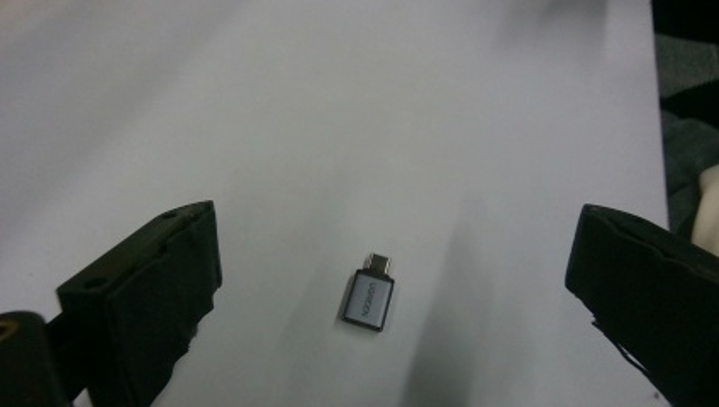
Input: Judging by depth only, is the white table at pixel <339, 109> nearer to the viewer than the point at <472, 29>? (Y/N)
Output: Y
